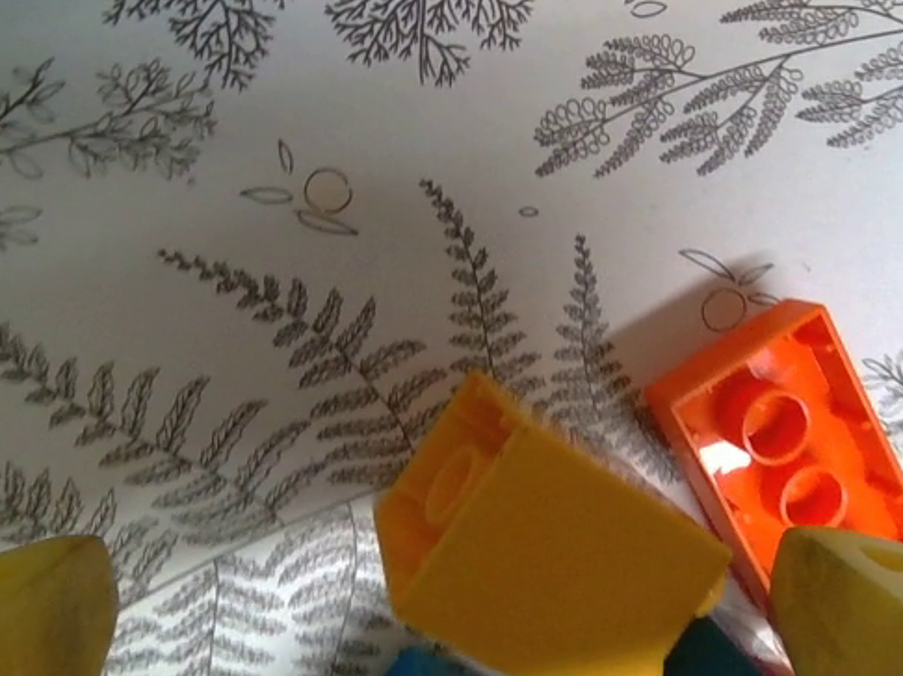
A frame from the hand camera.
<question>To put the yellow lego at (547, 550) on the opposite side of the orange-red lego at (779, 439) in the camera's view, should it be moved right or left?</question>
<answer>right</answer>
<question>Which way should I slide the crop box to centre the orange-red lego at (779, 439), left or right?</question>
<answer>right</answer>
